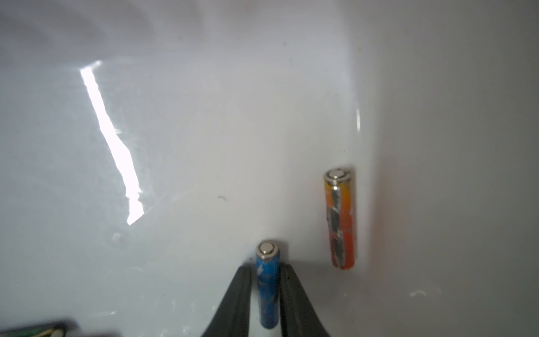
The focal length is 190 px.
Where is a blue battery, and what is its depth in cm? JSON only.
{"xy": [266, 249], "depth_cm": 8.4}
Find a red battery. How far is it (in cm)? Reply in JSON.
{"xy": [337, 177], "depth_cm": 7.7}
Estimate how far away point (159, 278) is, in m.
0.09
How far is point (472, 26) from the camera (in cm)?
7.0
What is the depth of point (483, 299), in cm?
11.8
